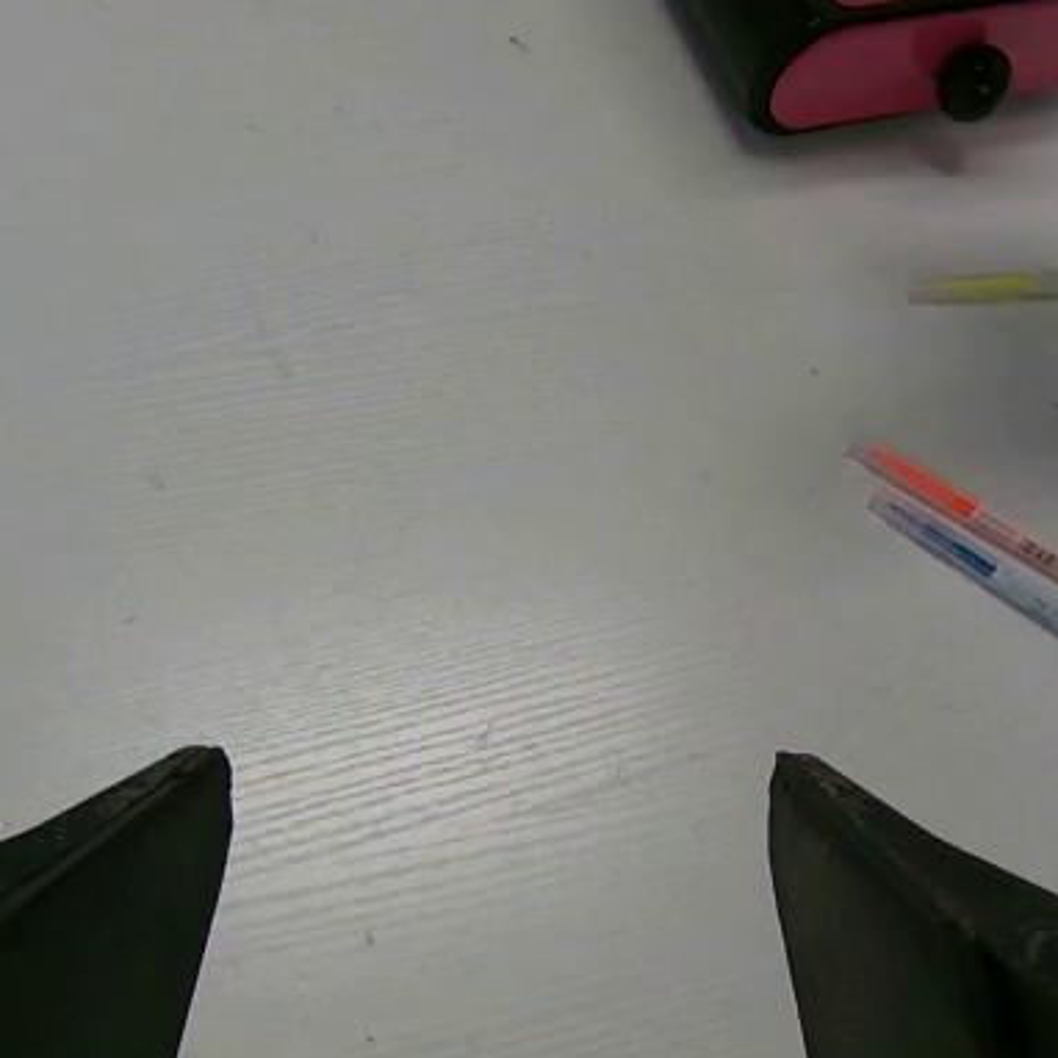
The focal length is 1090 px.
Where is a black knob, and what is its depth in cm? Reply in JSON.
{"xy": [976, 76], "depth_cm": 44.4}
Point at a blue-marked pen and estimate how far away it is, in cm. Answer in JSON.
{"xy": [901, 516], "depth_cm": 41.6}
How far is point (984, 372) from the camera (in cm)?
44.7
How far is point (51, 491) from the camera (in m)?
0.372
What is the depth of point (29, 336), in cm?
39.1
